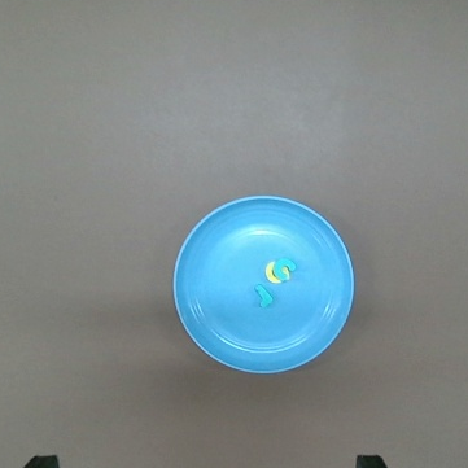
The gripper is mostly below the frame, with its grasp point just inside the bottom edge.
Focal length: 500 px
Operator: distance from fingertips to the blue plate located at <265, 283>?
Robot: Something like 41.1cm.
